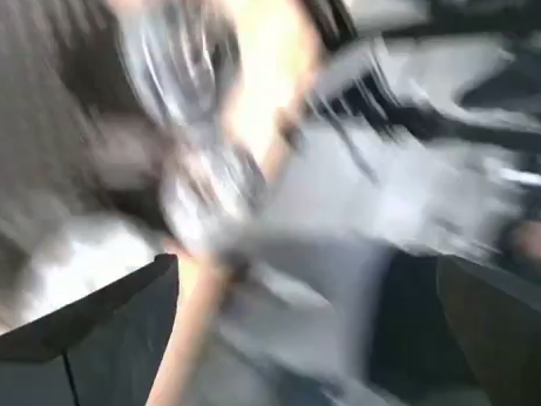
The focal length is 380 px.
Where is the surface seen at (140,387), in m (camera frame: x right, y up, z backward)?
(-0.028, -0.040, -0.082)

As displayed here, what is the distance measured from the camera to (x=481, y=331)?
0.284 ft

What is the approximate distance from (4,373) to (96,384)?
22mm

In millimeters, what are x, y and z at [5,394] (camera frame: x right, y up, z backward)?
(-33, -24, -47)

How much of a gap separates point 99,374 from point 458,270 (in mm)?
85

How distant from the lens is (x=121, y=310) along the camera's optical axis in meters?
0.074

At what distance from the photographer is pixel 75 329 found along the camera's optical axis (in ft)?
0.211

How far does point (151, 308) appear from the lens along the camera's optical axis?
86 millimetres

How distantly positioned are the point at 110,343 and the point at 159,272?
0.079ft

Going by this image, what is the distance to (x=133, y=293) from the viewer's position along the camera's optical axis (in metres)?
0.079

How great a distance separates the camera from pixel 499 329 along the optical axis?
0.263 feet

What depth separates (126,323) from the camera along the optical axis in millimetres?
75

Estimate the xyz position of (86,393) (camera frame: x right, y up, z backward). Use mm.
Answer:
(-31, -32, -63)

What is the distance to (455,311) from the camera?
97 millimetres

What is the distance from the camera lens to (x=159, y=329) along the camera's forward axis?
0.091m
